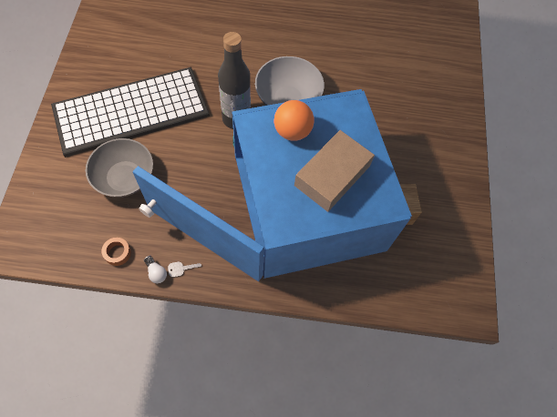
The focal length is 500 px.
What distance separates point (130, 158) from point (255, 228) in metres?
0.290

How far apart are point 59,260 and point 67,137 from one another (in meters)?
0.255

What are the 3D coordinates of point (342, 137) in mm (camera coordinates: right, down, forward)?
(104, -115, 817)

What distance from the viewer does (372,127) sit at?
87.5 centimetres

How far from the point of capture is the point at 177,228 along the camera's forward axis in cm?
94.4

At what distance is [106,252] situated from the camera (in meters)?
0.901

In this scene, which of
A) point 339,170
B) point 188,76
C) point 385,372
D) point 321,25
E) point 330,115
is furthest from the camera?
point 385,372

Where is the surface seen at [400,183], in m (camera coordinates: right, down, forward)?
(0.246, -0.050, 1.009)

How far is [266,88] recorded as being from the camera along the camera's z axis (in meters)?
1.075

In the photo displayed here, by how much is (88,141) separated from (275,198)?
434 mm

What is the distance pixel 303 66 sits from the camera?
1.075m

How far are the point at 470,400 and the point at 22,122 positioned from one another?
77.38 inches

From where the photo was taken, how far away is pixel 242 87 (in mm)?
928

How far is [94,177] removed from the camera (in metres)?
0.956

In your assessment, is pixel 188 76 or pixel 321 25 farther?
pixel 321 25

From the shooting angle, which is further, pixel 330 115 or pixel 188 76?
pixel 188 76

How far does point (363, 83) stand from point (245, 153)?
0.406 m

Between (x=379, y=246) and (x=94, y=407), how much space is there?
1174mm

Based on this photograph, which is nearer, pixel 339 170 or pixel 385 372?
pixel 339 170

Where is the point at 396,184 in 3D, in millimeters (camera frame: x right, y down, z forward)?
(195, -40, 830)

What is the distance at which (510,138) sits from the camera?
209.0 cm

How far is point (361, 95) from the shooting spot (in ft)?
2.962

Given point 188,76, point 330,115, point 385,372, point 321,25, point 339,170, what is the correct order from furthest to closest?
1. point 385,372
2. point 321,25
3. point 188,76
4. point 330,115
5. point 339,170
